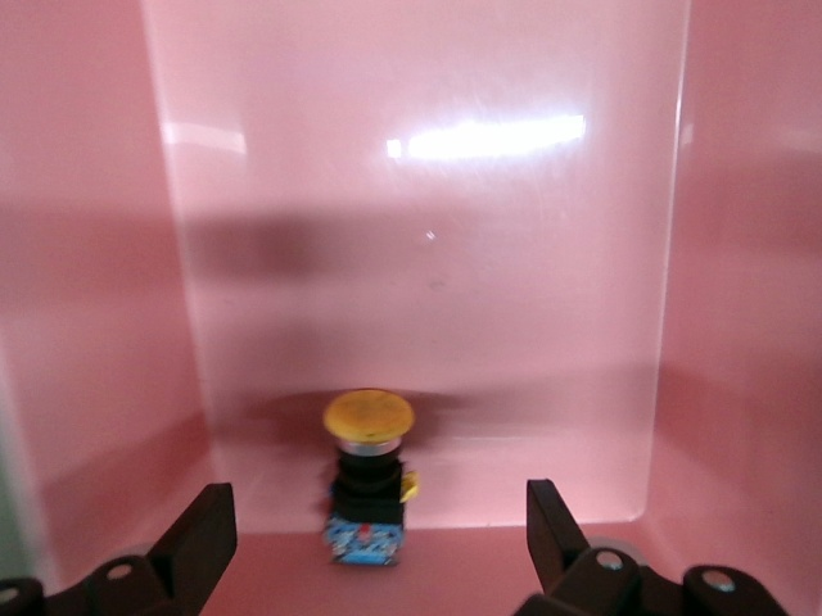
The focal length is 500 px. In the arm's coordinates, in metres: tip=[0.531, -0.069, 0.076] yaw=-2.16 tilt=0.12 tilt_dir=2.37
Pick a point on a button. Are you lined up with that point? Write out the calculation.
Button: at (369, 476)
Where the gripper would land: (390, 418)
Gap right in the picture ≈ -0.009 m
Gap up in the picture ≈ -0.026 m
Picture right, in the arm's axes = (cos(yaw), sin(yaw)) = (cos(-2.16), sin(-2.16)) = (-0.556, -0.831)
Picture up, in the arm's axes = (-sin(yaw), cos(yaw)) = (0.831, -0.556)
Move = gap right × picture right + gap up × picture up = -0.009 × (-0.556, -0.831) + (-0.026) × (0.831, -0.556) = (-0.017, 0.022) m
Goal = tip + move = (0.531, -0.069) + (-0.017, 0.022) = (0.514, -0.047) m
Distance to move = √((-0.017)² + 0.022²) = 0.028 m
Lined up (within 0.02 m)? 0.028 ≥ 0.02, so no
